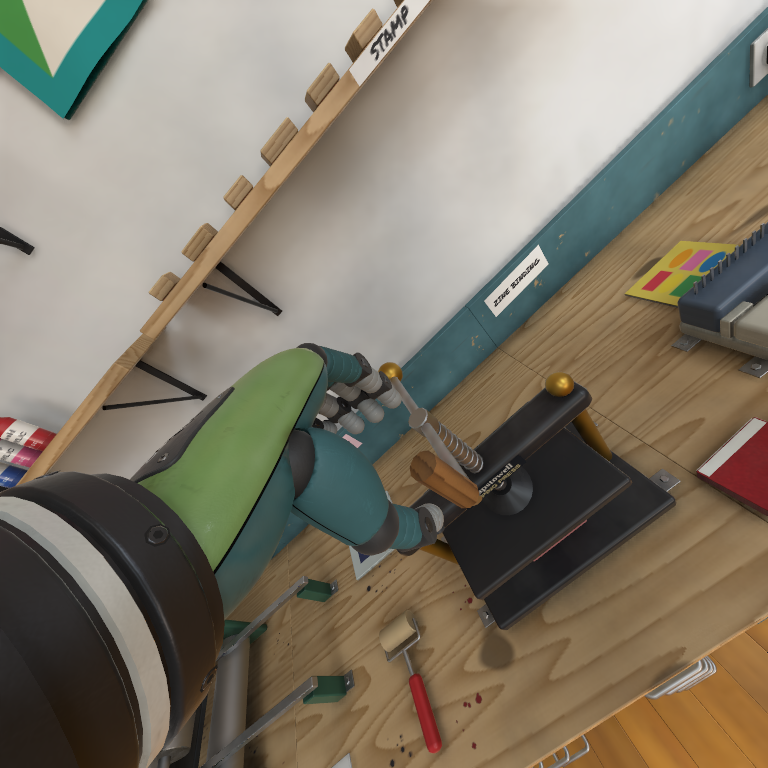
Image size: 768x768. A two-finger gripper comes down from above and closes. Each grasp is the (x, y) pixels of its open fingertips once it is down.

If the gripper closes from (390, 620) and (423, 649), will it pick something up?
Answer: Yes

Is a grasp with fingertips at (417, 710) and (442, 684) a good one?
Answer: No

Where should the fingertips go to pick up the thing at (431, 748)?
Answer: [[404, 686], [429, 664]]

